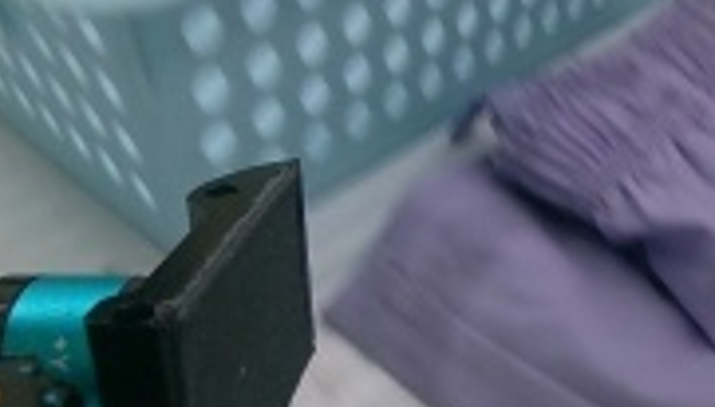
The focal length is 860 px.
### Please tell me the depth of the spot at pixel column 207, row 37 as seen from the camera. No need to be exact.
The camera is separated from the spot at pixel column 207, row 37 by 0.20 metres.

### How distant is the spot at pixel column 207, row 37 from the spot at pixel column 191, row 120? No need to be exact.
A straight line from the spot at pixel column 191, row 120 to the spot at pixel column 207, row 37 would be 0.02 metres long.

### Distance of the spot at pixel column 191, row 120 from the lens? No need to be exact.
The distance from the camera to the spot at pixel column 191, row 120 is 0.21 metres.

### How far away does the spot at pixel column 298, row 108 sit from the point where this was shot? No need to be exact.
From where the picture was taken, the spot at pixel column 298, row 108 is about 0.23 metres away.

